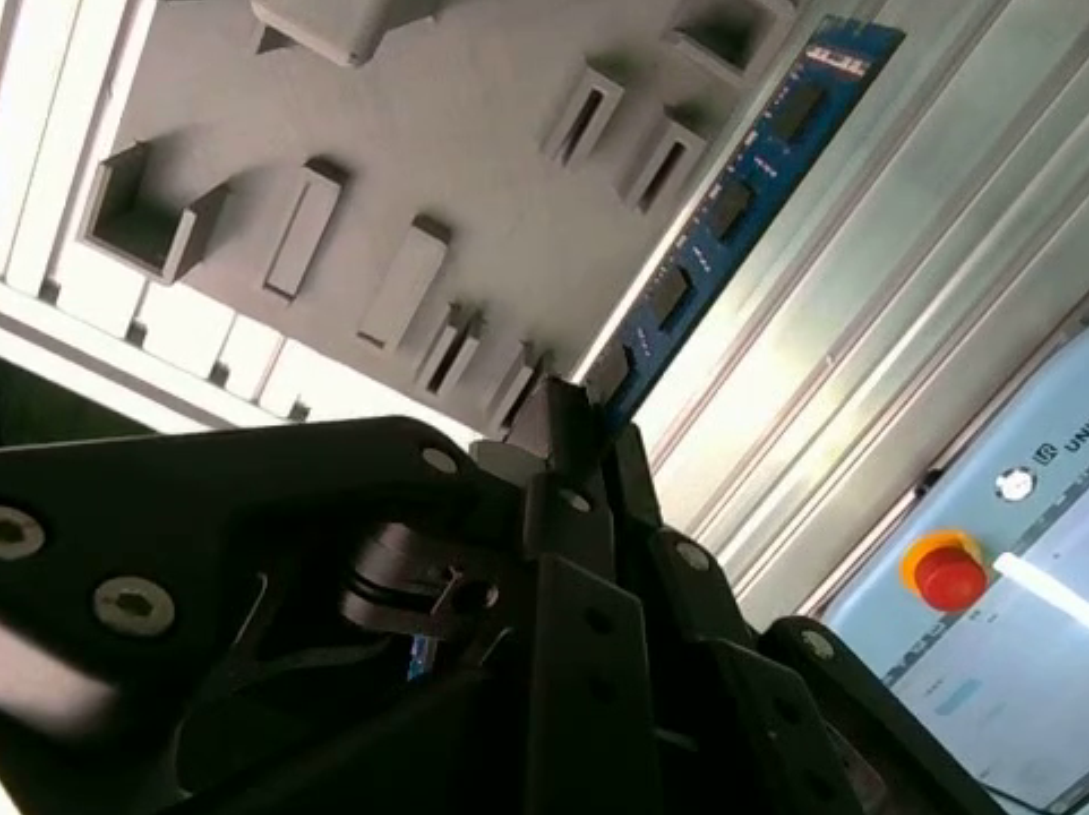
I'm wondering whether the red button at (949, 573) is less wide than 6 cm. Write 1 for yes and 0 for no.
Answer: 1
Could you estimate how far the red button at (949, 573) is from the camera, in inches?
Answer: Somewhere near 15.7 in.
